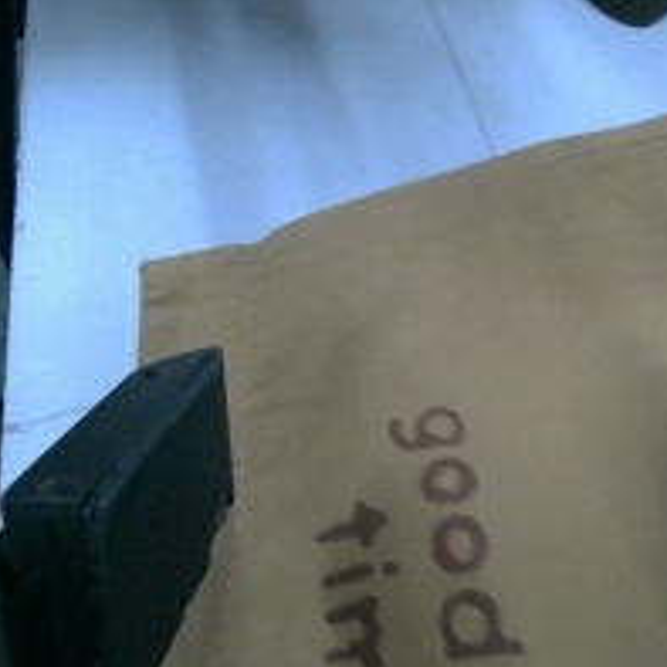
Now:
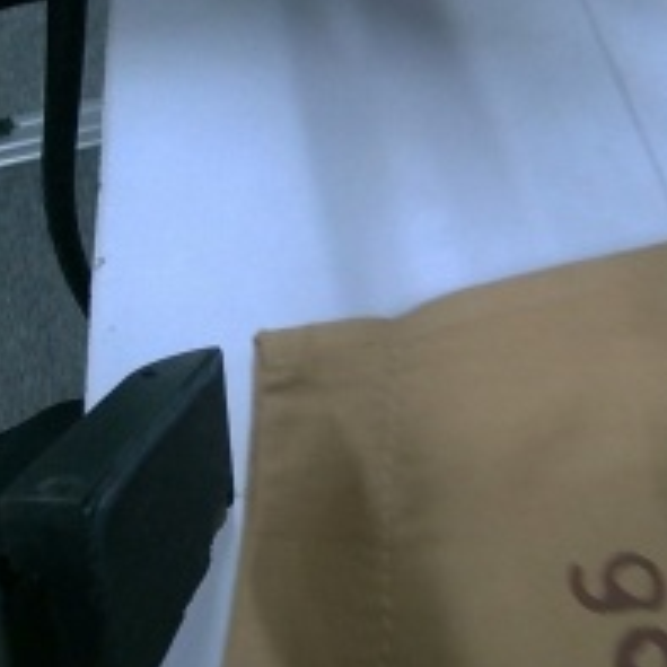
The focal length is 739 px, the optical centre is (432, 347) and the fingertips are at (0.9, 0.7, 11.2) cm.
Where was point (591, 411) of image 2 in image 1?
[409, 302]
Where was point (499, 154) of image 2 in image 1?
[344, 111]
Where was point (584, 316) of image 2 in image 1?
[406, 228]
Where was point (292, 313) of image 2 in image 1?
[173, 247]
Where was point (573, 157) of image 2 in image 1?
[405, 107]
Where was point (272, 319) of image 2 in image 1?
[155, 253]
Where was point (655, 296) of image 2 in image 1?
[460, 207]
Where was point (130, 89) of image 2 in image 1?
[44, 88]
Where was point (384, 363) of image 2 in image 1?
[243, 278]
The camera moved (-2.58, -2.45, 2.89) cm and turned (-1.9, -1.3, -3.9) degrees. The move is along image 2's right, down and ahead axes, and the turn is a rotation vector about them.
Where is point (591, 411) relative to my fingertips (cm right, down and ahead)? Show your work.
Same point in image 1: (409, 302)
Lens distortion: small
Corrected for the turn = (409, 302) rotated by (1.9, 1.3, 3.9) degrees = (430, 276)
Shift in x = 430 - 591 = -161 px
Pixels from centre = 430 - 432 = -2 px
Depth = (focal length * move right - pixels from centre * move ahead) / shift = (739 * (-2.58) - (-2) * 2.89) / (-161) = (-1906.62 - (-5.78)) / (-161) = -1900.84 / (-161) = 11.8 cm
Right of the camera = (x - centre x) * depth / focal length = (591 - 432) * 11.8 / 739 = 2.5 cm
Down from the camera = (y - centre y) * depth / focal length = (411 - 347) * 11.8 / 739 = 1.0 cm
Offset = (right, down, depth) - fingertips = (2.5, 1.0, 11.8) - (0.9, 0.7, 11.2) = (1.6, 0.3, 0.6) cm
Between the fingers? yes
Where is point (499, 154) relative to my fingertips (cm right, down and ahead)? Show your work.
Same point in image 1: (344, 111)
Lens distortion: small
Corrected for the turn = (344, 111) rotated by (1.9, 1.3, 3.9) degrees = (377, 79)
Shift in x = 377 - 499 = -122 px
Pixels from centre = 377 - 432 = -55 px
Depth = (focal length * move right - pixels from centre * move ahead) / shift = (739 * (-2.58) - (-55) * 2.89) / (-122) = (-1906.62 - (-158.95)) / (-122) = -1747.67 / (-122) = 14.3 cm
Right of the camera = (x - centre x) * depth / focal length = (499 - 432) * 14.3 / 739 = 1.3 cm
Down from the camera = (y - centre y) * depth / focal length = (154 - 347) * 14.3 / 739 = -3.7 cm
Offset = (right, down, depth) - fingertips = (1.3, -3.7, 14.3) - (0.9, 0.7, 11.2) = (0.4, -4.4, 3.1) cm
Between the fingers? no
